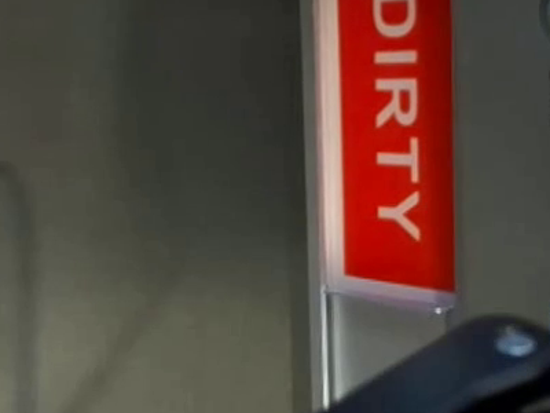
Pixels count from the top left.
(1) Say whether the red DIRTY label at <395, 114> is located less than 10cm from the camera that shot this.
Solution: Nope
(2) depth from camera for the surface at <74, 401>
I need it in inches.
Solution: 14.6in or so.
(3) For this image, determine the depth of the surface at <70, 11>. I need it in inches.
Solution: About 13.7in.
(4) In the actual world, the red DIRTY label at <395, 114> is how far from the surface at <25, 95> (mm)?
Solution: Close to 196mm.
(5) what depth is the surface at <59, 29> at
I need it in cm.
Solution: I'd estimate 35.6cm.
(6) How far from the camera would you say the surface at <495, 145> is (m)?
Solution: That's 0.192m.
